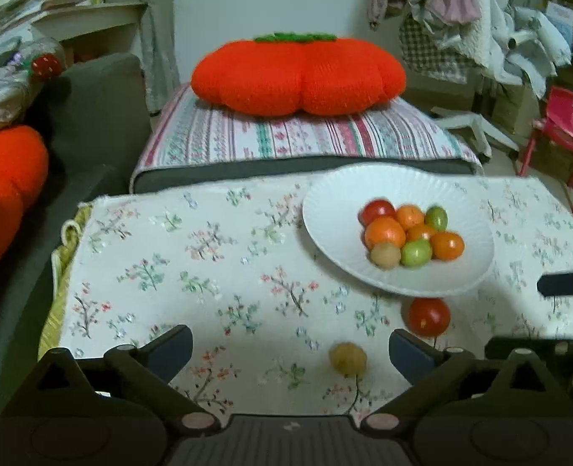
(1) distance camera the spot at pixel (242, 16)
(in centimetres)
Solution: 151.4
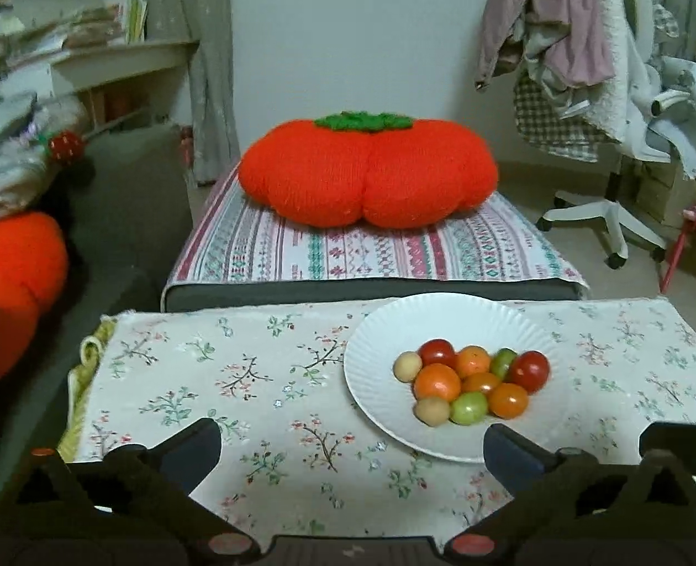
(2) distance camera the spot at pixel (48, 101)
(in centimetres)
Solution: 50.2
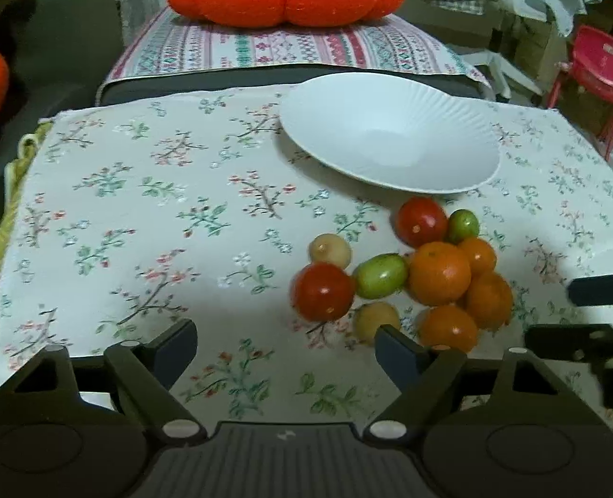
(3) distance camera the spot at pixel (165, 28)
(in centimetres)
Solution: 43.9
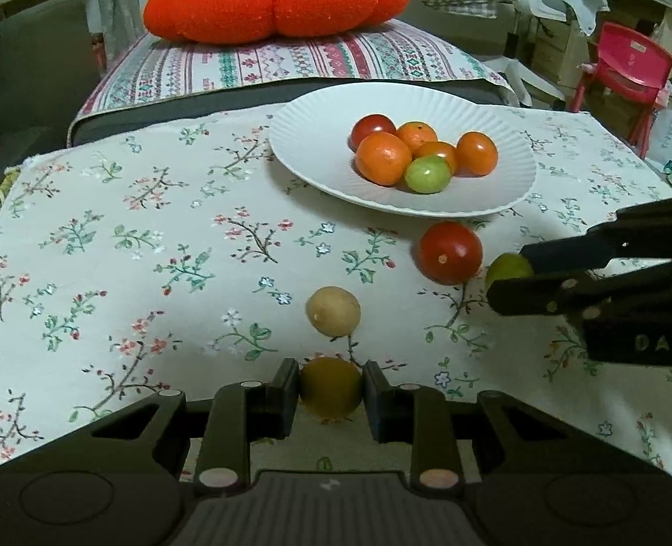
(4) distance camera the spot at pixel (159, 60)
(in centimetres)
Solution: 36.5
